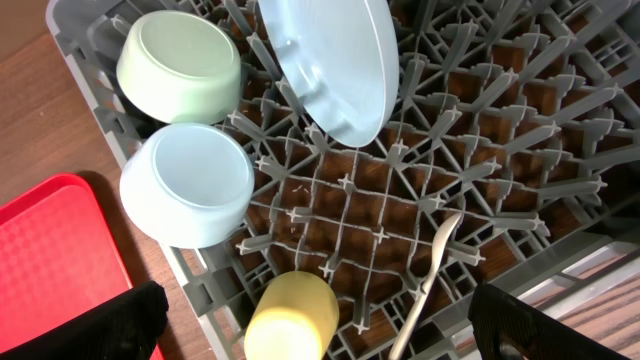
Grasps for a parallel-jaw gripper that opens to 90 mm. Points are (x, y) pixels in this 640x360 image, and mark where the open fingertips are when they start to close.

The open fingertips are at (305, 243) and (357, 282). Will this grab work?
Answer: Yes

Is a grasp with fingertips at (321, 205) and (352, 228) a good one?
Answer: No

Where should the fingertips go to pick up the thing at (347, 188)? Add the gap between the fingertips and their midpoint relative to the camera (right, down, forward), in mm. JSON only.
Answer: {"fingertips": [[320, 257], [358, 182]], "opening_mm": 90, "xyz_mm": [25, 43, 347]}

